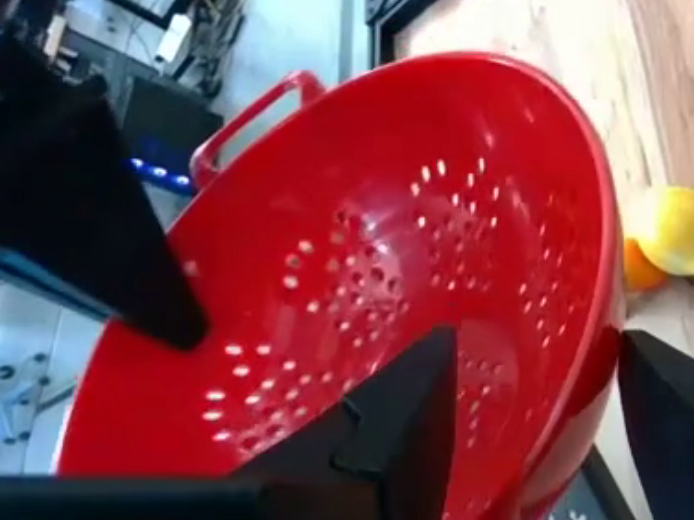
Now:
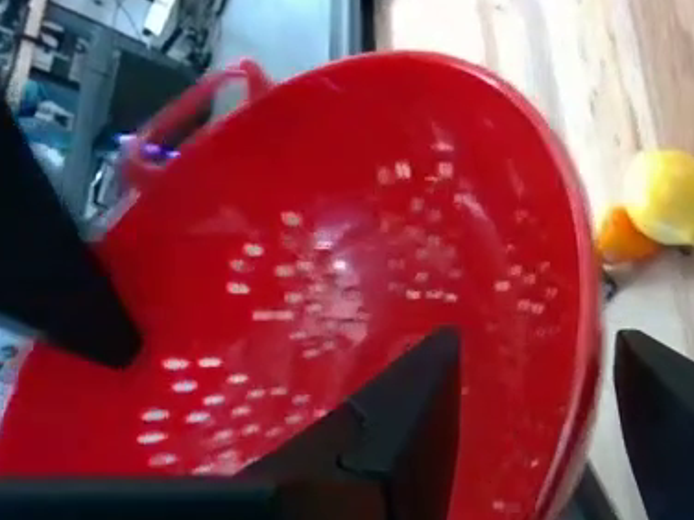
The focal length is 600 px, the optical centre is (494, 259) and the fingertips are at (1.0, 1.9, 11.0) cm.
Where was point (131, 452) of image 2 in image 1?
[195, 430]
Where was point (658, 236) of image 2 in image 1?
[667, 267]
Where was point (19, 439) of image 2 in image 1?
[92, 416]
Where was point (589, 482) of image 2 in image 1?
[607, 481]
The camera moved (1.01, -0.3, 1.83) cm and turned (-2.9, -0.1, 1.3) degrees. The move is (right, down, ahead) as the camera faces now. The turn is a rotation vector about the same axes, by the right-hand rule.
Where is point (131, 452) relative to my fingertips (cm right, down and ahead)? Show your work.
Same point in image 1: (195, 430)
Lens distortion: small
Corrected for the turn = (195, 430) rotated by (2.9, 0.1, -1.3) degrees = (204, 404)
Parallax in x = 204 - 131 = 73 px
Pixels from centre = 204 - 494 = -290 px
Depth = (focal length * move right - pixels from centre * move ahead) / parallax = (600 * 1.01 - (-290) * 1.83) / 73 = (606 - (-530.7)) / 73 = 1136.7 / 73 = 15.6 cm
Right of the camera ≈ -9.6 cm
Down from the camera ≈ 5.1 cm
From the fingertips = (right, down, depth) - fingertips = (-9.6, 5.1, 15.6) - (1.0, 1.9, 11.0) = (-10.6, 3.2, 4.6) cm
Between the fingers? no
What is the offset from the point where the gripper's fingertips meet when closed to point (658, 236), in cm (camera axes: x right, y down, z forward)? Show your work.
Same point in image 1: (667, 267)
Lens distortion: small
Corrected for the turn = (667, 267) rotated by (2.9, 0.1, -1.3) degrees = (668, 233)
Parallax in x = 668 - 658 = 10 px
Pixels from centre = 668 - 494 = 174 px
Depth = (focal length * move right - pixels from centre * move ahead) / parallax = (600 * 1.01 - 174 * 1.83) / 10 = (606 - 318.42) / 10 = 287.58 / 10 = 28.8 cm
Right of the camera = (x - centre x) * depth / focal length = (658 - 494) * 28.8 / 600 = 7.9 cm
Down from the camera = (y - centre y) * depth / focal length = (236 - 259) * 28.8 / 600 = -1.1 cm
From the fingertips = (right, down, depth) - fingertips = (7.9, -1.1, 28.8) - (1.0, 1.9, 11.0) = (6.9, -3.0, 17.8) cm
Between the fingers? no
